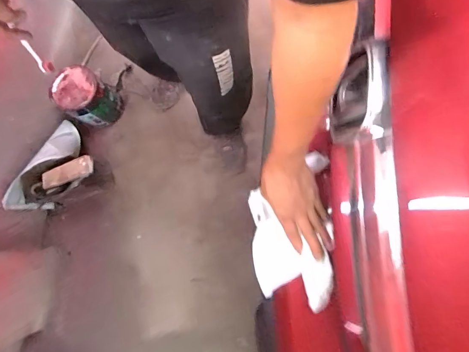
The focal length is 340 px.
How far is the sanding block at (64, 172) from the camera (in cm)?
95.3
